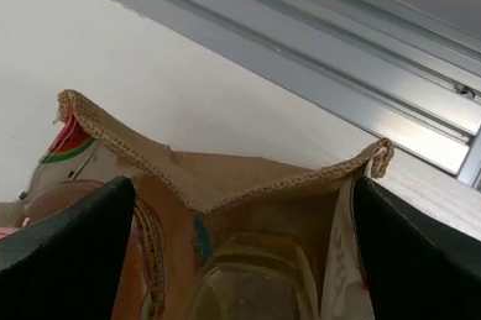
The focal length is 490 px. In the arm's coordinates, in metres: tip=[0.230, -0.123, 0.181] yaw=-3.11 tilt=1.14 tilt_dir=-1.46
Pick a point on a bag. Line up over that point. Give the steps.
Bag: pixel (194, 193)
Going straight down, the gripper lands at: (254, 193)
Gap right in the picture ~ -0.020 m
Gap up in the picture ~ 0.000 m
Picture right, in the arm's axes = (cos(yaw), sin(yaw)) = (cos(-3.11), sin(-3.11)) = (-1.000, -0.032)
Picture up, in the arm's axes = (-sin(yaw), cos(yaw)) = (0.032, -1.000)
Move = gap right * picture right + gap up * picture up = -0.020 * (-1.000, -0.032) + 0.000 * (0.032, -1.000) = (0.020, 0.001) m
New position = tip + move = (0.230, -0.123) + (0.020, 0.001) = (0.250, -0.122) m
Distance to move = sqrt(0.020**2 + 0.001**2) = 0.02002 m
Lined up to begin with (within 0.02 m)? 0.02002 >= 0.02, so no
